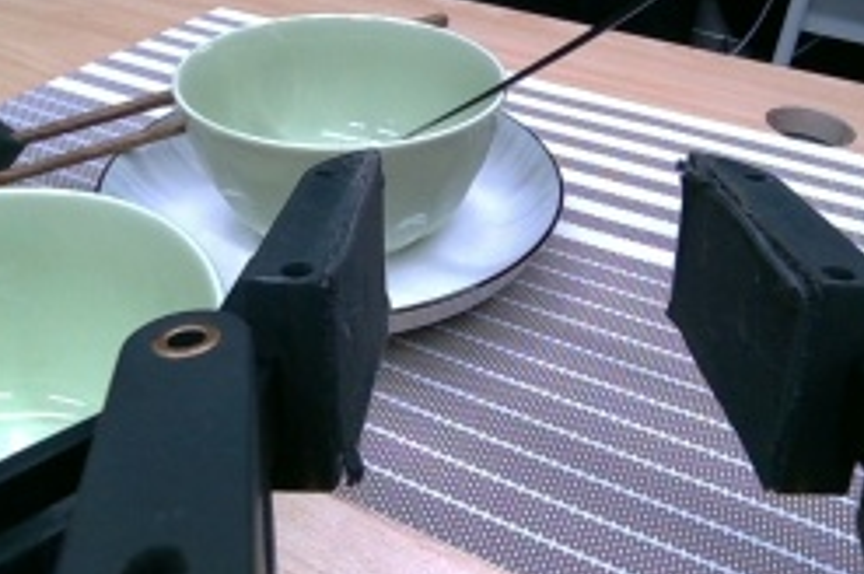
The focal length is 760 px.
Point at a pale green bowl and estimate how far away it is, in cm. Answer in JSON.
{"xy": [309, 89], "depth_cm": 33.5}
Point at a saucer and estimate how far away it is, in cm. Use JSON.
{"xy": [449, 271], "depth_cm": 29.3}
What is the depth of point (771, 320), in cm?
7.8
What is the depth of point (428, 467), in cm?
22.6
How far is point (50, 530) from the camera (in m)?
0.061
